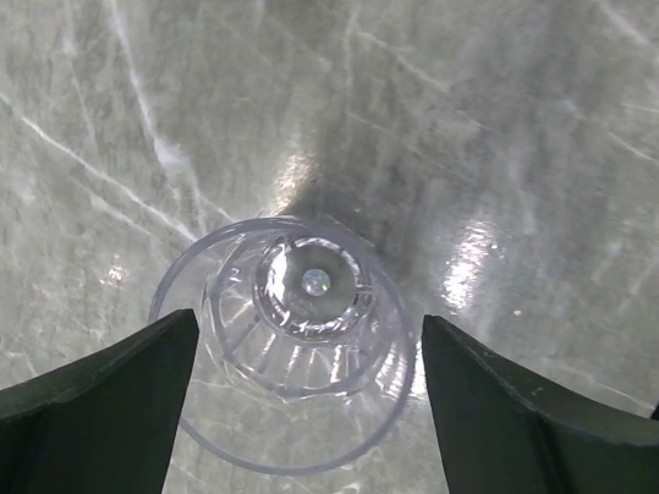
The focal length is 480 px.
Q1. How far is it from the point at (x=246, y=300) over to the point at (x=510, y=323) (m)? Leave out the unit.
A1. 0.128

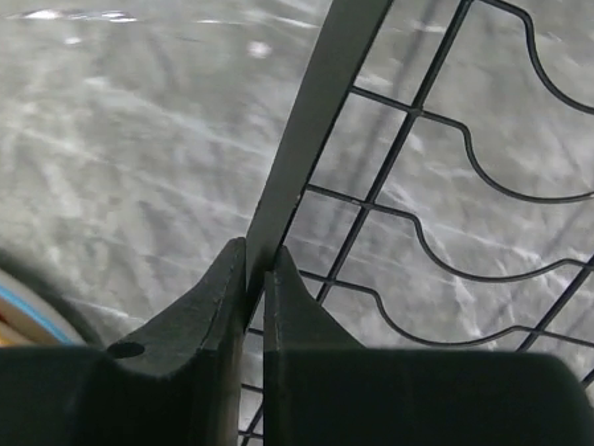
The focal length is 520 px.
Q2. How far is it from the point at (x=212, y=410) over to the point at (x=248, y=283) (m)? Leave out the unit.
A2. 0.055

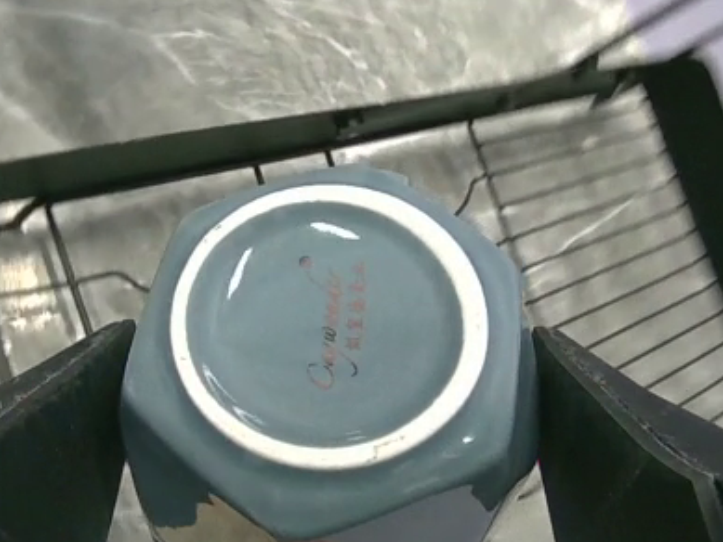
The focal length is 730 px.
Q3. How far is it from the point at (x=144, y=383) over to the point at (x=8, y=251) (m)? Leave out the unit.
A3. 0.219

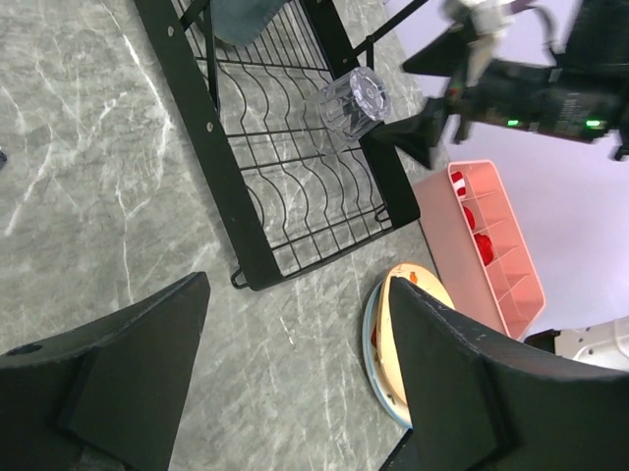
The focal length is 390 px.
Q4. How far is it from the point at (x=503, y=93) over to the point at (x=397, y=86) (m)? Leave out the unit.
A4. 0.472

